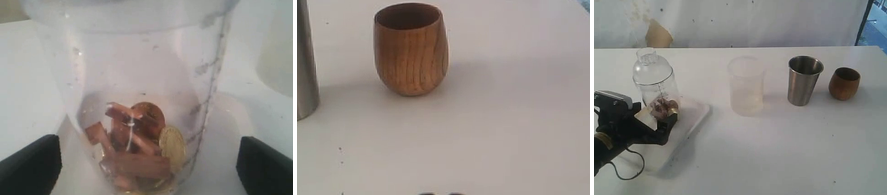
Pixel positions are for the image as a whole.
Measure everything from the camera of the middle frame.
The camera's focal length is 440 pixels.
**Estimate the brown cup at (410, 49)'s real width, not how big it looks in the image.
(A) 1.1 inches
(B) 1.9 inches
(C) 3.0 inches
(D) 0.7 inches**
C

